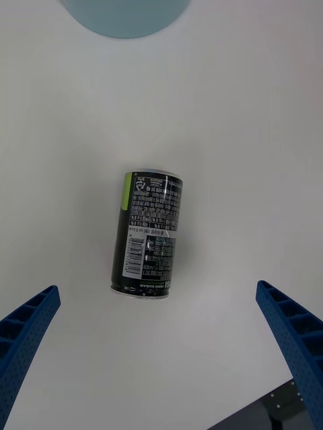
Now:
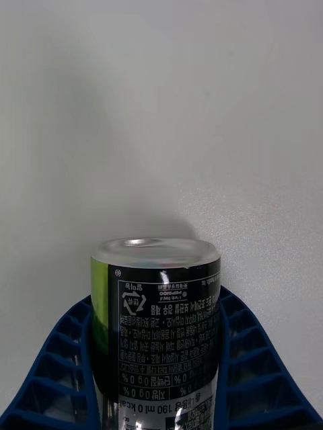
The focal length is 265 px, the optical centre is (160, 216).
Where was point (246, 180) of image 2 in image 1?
[203, 156]
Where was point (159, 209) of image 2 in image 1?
[159, 167]
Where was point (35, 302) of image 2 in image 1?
[92, 207]
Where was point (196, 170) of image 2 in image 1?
[179, 150]
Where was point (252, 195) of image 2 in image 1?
[205, 163]
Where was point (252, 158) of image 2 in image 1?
[206, 146]
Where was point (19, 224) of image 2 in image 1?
[88, 170]
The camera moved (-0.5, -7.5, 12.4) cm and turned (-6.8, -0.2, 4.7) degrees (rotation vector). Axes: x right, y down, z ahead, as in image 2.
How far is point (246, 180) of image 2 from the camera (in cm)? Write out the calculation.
Same point in image 1: (203, 156)
Lens distortion: small
Without the rotation = (203, 156) rotated by (6.8, 0.2, -4.7) degrees = (199, 118)
Shift in y = 118 - 180 = -62 px
Pixels from centre = 118 - 216 = -98 px
Depth = (focal length · move down - pixels from centre · move ahead) / shift = (265 · (-7.5) - (-98) · 12.4) / (-62) = (-1987.5 - (-1215.2)) / (-62) = -772.3 / (-62) = 12.5 cm
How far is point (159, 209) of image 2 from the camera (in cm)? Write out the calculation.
Same point in image 1: (159, 167)
Lens distortion: small
Without the rotation = (159, 167) rotated by (6.8, 0.2, -4.7) degrees = (154, 134)
Shift in y = 134 - 209 = -75 px
Pixels from centre = 134 - 216 = -82 px
Depth = (focal length · move down - pixels from centre · move ahead) / shift = (265 · (-7.5) - (-82) · 12.4) / (-75) = (-1987.5 - (-1016.8)) / (-75) = -970.7 / (-75) = 12.9 cm
